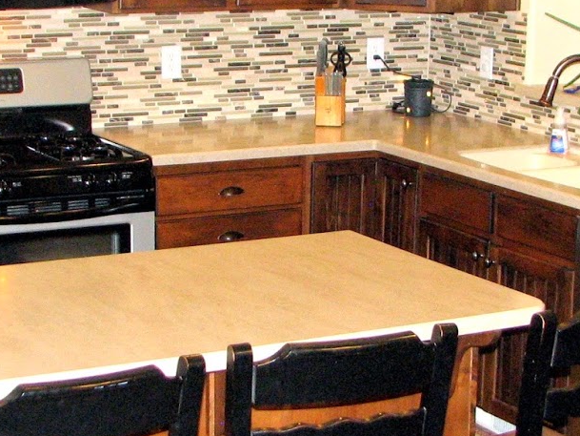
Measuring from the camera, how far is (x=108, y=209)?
201 inches

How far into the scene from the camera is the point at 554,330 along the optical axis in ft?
9.00

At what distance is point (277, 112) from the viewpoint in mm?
6100

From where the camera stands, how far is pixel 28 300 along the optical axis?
130 inches

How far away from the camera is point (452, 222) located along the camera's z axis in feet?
17.1

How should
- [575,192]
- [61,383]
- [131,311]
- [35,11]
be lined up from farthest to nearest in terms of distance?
1. [35,11]
2. [575,192]
3. [131,311]
4. [61,383]

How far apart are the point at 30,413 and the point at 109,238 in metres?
2.78

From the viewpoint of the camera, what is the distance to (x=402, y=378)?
2670 mm

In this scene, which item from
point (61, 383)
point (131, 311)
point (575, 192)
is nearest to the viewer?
point (61, 383)

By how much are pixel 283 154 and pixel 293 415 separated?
7.49ft

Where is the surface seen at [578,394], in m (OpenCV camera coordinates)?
(0.54, 0.33, 2.85)

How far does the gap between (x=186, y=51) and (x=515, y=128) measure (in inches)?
51.4

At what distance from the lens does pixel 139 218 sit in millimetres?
5151

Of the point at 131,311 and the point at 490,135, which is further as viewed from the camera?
the point at 490,135

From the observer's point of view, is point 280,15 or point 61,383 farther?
point 280,15

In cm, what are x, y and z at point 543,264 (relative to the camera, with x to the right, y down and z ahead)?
(80, 15, 478)

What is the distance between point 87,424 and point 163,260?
1.28 metres

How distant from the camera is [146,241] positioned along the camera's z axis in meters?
5.18

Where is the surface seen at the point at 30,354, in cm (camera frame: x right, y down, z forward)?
(-49, 26, 289)

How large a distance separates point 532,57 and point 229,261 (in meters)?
2.39

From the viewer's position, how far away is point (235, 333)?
119 inches

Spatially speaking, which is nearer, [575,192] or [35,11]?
[575,192]

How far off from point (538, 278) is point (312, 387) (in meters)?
2.34
